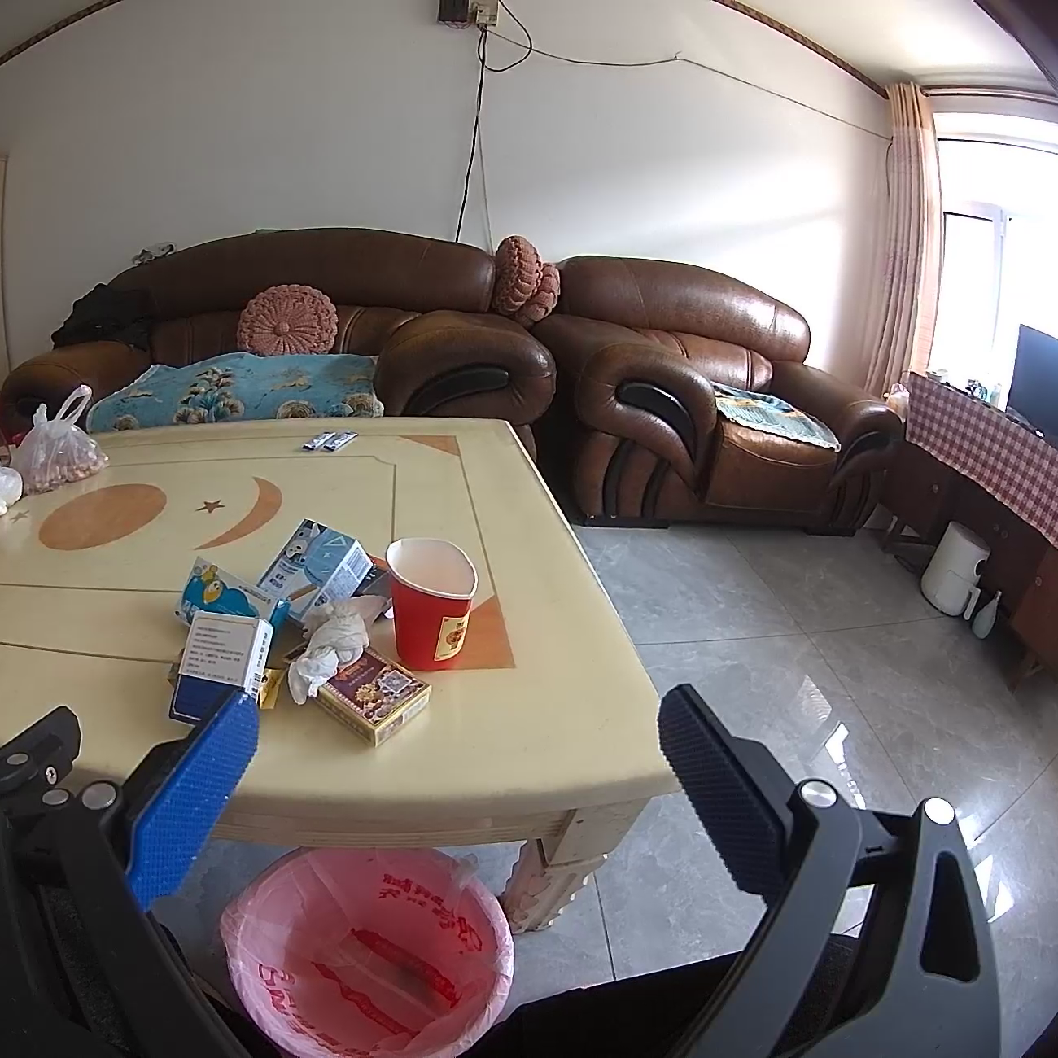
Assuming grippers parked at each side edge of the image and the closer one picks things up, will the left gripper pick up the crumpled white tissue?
Yes.
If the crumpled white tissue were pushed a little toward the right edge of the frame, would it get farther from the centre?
No.
